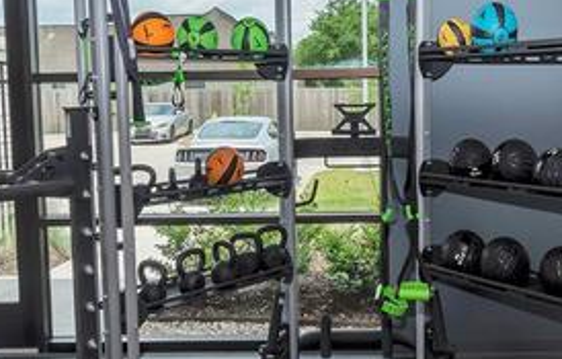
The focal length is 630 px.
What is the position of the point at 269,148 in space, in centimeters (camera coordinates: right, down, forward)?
(-5, -19, 382)

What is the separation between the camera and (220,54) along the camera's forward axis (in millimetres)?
2806

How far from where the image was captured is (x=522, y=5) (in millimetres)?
3364

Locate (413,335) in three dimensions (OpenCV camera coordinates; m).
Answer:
(0.69, 0.80, 3.24)

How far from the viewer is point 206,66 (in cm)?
372

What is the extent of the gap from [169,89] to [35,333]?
5.45ft

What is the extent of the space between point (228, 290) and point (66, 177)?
886 mm

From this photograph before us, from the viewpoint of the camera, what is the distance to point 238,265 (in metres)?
3.07

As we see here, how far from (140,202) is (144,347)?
1511 mm

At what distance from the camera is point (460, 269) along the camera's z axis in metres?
2.89

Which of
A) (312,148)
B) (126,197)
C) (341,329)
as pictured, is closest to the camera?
(126,197)

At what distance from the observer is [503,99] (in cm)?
344

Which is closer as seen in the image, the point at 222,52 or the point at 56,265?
the point at 222,52

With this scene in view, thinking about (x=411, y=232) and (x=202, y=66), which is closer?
(x=411, y=232)

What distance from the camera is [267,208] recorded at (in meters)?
3.94

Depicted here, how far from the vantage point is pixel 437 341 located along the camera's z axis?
9.82 ft

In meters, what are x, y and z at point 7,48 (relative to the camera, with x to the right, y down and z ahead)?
(-1.56, -0.77, 3.82)

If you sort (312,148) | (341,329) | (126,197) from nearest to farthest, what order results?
1. (126,197)
2. (312,148)
3. (341,329)

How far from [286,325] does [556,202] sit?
1490mm

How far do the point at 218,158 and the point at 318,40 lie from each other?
1.21 metres

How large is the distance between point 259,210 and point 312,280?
0.57m

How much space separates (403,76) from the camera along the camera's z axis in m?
3.47

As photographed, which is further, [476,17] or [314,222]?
[314,222]
